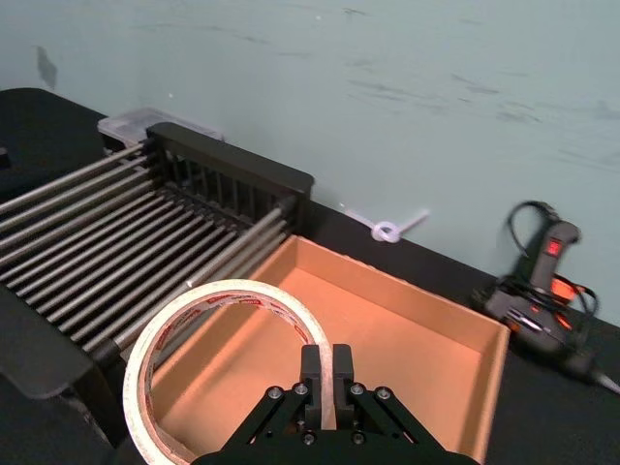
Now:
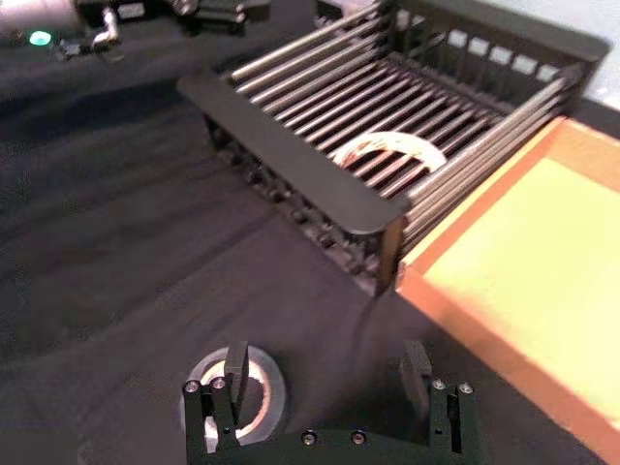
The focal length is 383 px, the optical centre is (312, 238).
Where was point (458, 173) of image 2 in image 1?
hidden
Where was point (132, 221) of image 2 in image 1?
out of view
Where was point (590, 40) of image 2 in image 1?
[299, 176]
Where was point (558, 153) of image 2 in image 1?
[305, 263]
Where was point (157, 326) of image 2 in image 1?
out of view
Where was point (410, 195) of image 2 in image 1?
[118, 341]
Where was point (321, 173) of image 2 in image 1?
[18, 334]
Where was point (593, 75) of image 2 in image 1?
[308, 202]
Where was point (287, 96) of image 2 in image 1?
[48, 233]
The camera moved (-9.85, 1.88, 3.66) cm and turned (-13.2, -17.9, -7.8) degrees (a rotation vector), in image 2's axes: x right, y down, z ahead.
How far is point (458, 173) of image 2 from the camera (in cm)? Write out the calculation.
Match in image 1: hidden, so can't triangulate
Depth: about 24.4 cm
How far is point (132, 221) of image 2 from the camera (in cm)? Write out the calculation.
Match in image 1: out of view, so can't triangulate
Depth: about 33.2 cm
